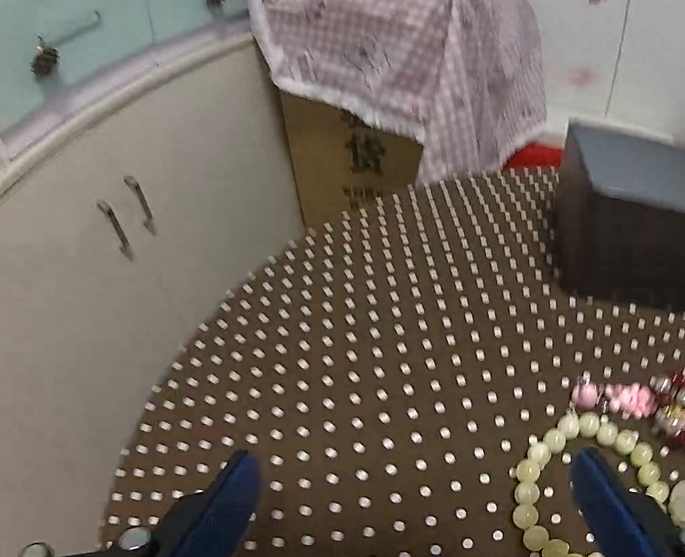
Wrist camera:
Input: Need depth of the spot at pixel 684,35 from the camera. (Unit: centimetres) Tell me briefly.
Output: Looking through the camera, the spot at pixel 684,35 is about 86.1 centimetres away.
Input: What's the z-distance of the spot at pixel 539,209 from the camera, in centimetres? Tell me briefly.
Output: The depth of the spot at pixel 539,209 is 26.5 centimetres.
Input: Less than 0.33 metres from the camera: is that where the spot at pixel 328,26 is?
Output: no
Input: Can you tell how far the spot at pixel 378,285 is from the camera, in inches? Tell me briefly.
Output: The camera sees the spot at pixel 378,285 at a depth of 9.0 inches.
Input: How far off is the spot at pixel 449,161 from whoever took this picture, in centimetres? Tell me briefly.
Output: The spot at pixel 449,161 lies at roughly 76.1 centimetres from the camera.
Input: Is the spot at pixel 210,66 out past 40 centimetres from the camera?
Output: yes
